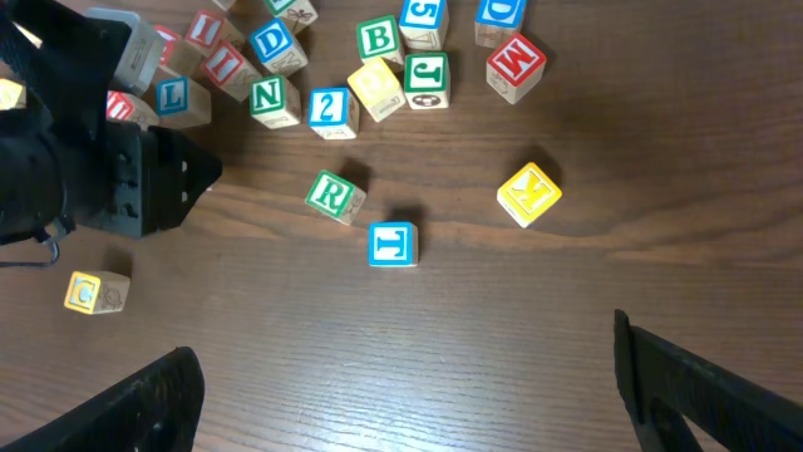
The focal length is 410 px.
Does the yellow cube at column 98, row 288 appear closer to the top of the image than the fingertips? yes
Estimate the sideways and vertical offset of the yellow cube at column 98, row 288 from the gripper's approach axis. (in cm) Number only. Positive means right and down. -24.4, 11.2
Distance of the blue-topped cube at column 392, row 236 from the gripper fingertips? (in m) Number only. 0.189
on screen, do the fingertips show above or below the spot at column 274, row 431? above
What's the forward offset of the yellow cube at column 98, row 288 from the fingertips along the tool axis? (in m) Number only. 0.203
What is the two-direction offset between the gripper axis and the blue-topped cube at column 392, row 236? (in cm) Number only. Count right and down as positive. -0.5, 5.4
